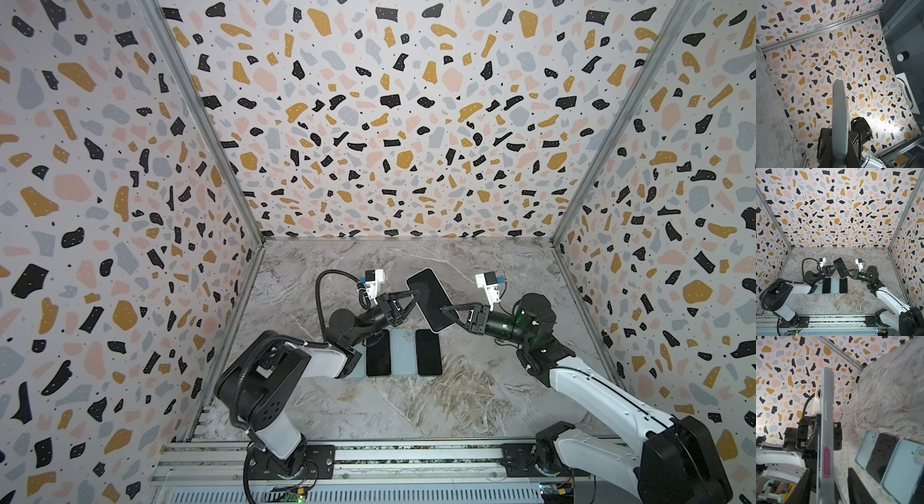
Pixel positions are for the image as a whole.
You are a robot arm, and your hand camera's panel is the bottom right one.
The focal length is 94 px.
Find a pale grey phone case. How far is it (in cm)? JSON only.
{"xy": [826, 417], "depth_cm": 8.2}
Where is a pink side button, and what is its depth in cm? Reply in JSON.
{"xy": [827, 462], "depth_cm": 7.2}
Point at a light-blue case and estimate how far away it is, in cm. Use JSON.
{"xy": [866, 449], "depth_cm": 39.4}
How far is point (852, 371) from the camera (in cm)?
78.8
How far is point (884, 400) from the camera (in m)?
0.42
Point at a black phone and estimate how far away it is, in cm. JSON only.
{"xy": [881, 456], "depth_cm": 31.6}
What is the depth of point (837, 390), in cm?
78.4
